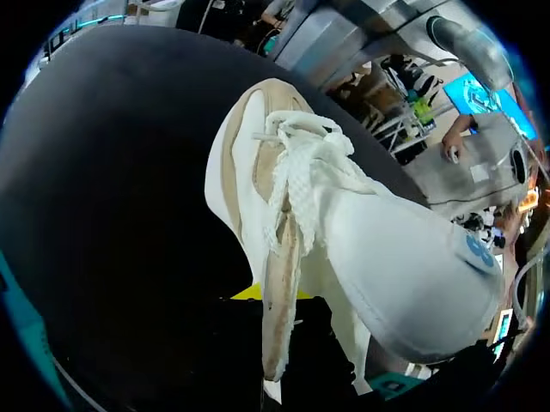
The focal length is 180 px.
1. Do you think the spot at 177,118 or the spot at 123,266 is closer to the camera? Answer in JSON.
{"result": "spot at 123,266"}
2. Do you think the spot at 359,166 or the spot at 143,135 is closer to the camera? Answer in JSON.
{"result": "spot at 143,135"}
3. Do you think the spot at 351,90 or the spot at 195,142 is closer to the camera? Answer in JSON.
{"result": "spot at 195,142"}
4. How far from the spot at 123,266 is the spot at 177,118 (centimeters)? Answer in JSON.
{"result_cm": 20.3}
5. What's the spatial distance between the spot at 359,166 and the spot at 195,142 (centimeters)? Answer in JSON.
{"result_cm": 32.2}
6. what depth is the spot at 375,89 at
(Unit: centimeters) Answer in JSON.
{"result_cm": 132.1}
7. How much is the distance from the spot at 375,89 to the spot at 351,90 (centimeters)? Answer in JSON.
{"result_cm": 29.8}
